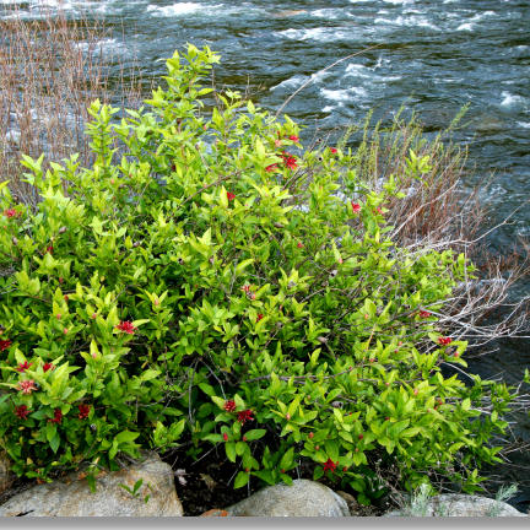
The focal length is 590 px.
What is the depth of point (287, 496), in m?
1.82
